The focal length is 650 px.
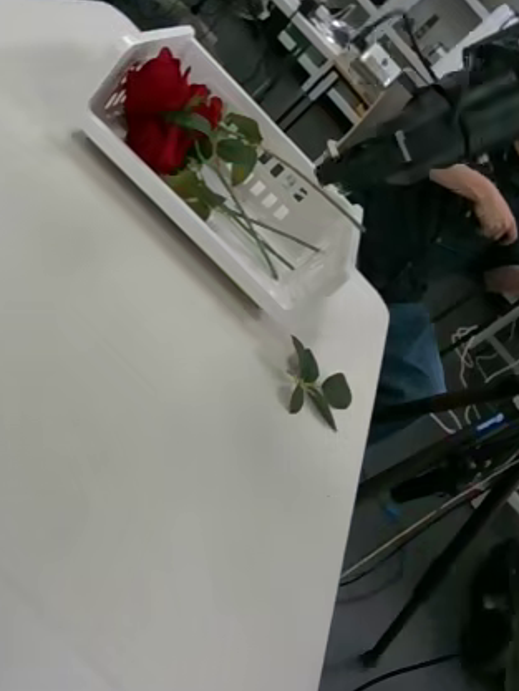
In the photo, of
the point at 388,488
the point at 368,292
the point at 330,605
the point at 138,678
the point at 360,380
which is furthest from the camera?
the point at 388,488

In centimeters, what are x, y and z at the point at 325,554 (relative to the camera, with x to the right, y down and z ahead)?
(6.1, 19.2, 61.7)

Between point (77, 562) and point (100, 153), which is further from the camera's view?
point (100, 153)

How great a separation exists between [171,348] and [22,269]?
0.523ft

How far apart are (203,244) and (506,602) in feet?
6.691

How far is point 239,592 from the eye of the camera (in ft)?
1.668

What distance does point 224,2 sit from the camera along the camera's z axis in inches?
139.66

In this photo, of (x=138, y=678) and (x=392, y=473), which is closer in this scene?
(x=138, y=678)

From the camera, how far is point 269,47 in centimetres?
407.6

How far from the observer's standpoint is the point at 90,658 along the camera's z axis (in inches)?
15.31

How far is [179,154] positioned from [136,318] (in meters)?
0.241

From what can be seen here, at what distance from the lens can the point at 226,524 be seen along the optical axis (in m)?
0.540

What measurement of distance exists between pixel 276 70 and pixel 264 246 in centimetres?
357.1

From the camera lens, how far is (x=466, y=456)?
1.329m

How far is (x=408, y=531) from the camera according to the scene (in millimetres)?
1382

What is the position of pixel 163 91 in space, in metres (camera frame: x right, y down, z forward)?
(-0.108, -0.287, 0.712)

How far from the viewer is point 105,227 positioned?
657 millimetres

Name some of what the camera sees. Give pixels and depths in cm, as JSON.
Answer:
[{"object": "red flowers", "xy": [161, 110], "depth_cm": 72.2}]
